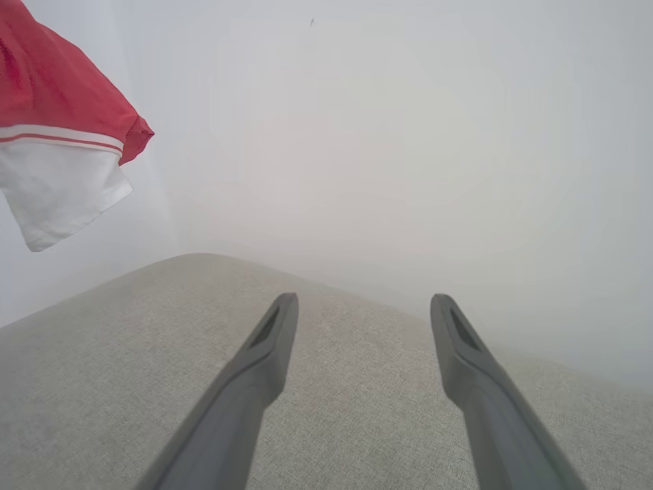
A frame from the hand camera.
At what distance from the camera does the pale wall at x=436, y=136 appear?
Approx. 42.0cm
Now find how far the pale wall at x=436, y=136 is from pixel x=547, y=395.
Approx. 31.2cm
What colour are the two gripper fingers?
Dark grey
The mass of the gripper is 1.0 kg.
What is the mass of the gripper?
The mass of the gripper is 1.0 kg.
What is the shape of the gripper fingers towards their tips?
Tapered, with rounded ends
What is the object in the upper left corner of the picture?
It appears to be a piece of fabric or a cloth item with a band of trim.
